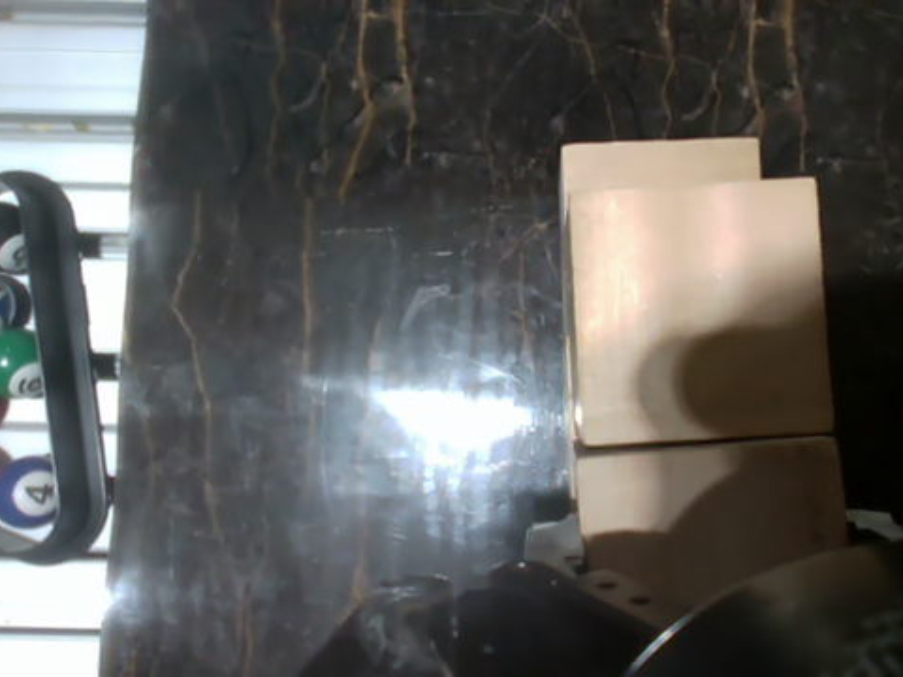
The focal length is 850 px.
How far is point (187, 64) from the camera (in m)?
0.32
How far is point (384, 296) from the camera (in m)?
0.31
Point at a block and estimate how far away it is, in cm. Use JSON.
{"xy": [704, 514], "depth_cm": 18.9}
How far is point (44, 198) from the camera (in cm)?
31.2
